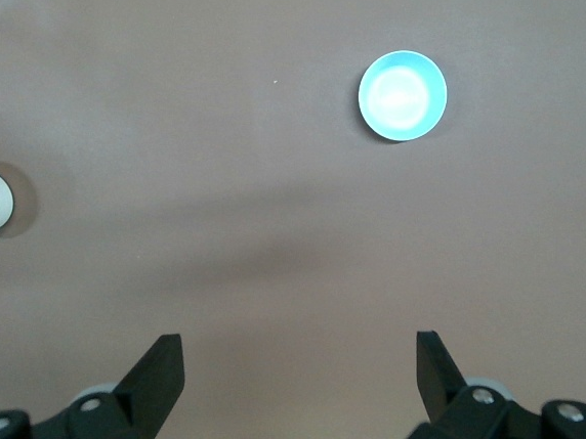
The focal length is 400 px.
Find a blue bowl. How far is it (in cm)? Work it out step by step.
Pixel: (402, 93)
Opposite edges: (402, 50), (402, 140)
Span in pixels = 140 - 50 = 90 px
Real span ≈ 12.2 cm
Distance = focal length * real span / span in pixels = 400 * 12.2 / 90 = 54.2 cm
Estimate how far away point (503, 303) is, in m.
0.607
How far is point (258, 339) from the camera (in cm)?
62.2
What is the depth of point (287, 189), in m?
0.592
